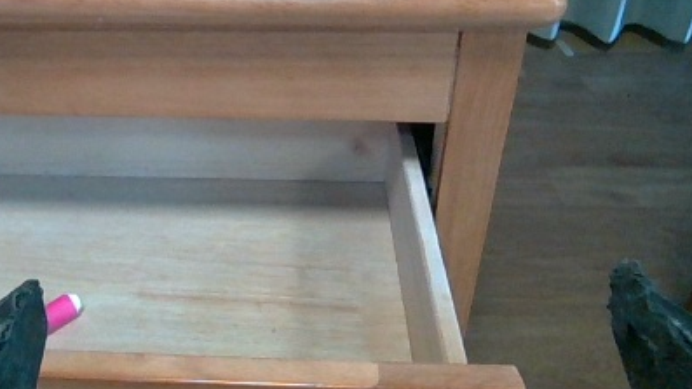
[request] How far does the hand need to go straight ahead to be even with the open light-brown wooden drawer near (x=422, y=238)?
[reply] 9.0in.
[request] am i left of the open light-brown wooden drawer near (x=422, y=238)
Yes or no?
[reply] Yes.
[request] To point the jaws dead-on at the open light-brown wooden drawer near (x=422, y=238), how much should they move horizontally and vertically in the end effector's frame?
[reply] 3.2in right; 6.6in down.
